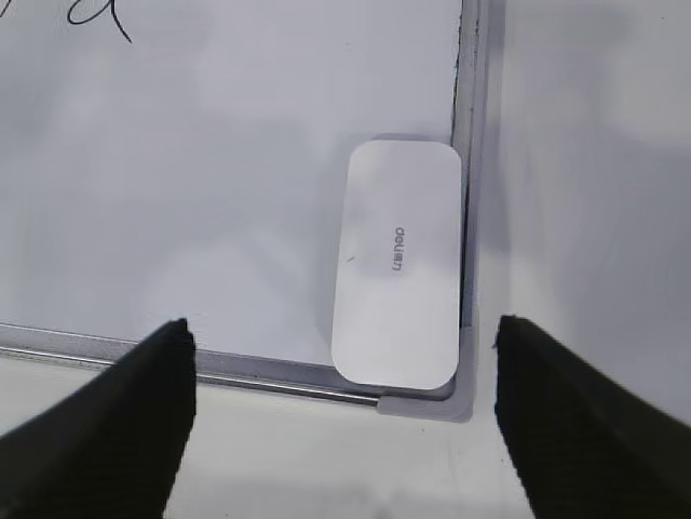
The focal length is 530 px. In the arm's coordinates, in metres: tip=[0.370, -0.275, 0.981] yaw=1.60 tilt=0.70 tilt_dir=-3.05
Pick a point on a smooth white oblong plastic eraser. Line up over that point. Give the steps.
Smooth white oblong plastic eraser: pixel (396, 308)
Spot straight below the gripper: (352, 368)
Offset right in the picture: about 0.023 m
Offset up in the picture: about 0.028 m
Picture right, in the arm's axes = (cos(yaw), sin(yaw)) = (cos(1.60), sin(1.60)) = (-0.029, 1.000)
Picture up, in the arm's axes = (-sin(yaw), cos(yaw)) = (-1.000, -0.029)
Move = offset right * picture right + offset up * picture up = 0.023 * (-0.029, 1.000) + 0.028 * (-1.000, -0.029) = (-0.029, 0.022) m
Goal = tip + move = (0.370, -0.275) + (-0.029, 0.022) = (0.341, -0.253) m
Distance to move = sqrt((-0.029)^2 + 0.022^2) = 0.036 m
Already lined up (within 0.02 m)? 0.036 >= 0.02, so no
